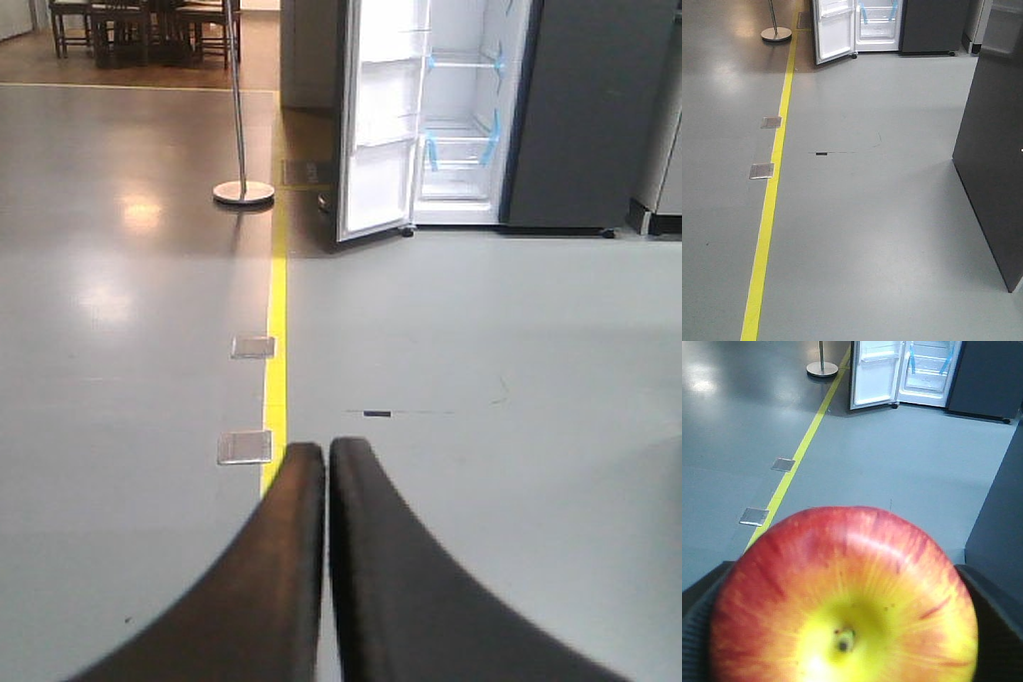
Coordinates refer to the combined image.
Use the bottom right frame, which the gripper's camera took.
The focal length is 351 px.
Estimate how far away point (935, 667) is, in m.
0.08
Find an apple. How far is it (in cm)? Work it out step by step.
Pixel: (842, 604)
Opposite edges: (717, 594), (969, 594)
Span in pixels = 969 - 717 = 252 px
True span ≈ 6.7 cm
Distance from the camera = focal length × true span / span in pixels = 351 × 6.7 / 252 = 9.3 cm
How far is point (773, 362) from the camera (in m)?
3.17
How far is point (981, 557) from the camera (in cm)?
137.9
